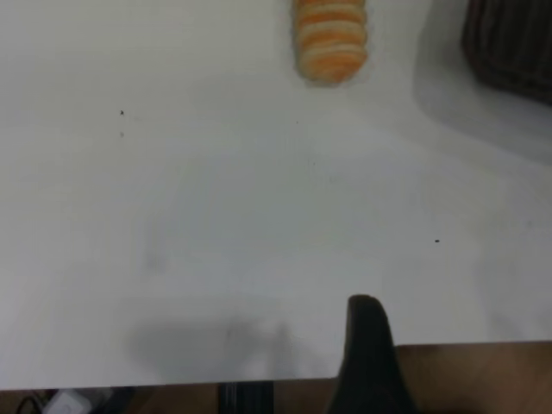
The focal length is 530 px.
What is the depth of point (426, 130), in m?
0.49
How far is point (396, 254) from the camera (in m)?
0.46
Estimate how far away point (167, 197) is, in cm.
45.5
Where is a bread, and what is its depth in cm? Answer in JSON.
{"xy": [329, 39], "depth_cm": 45.2}
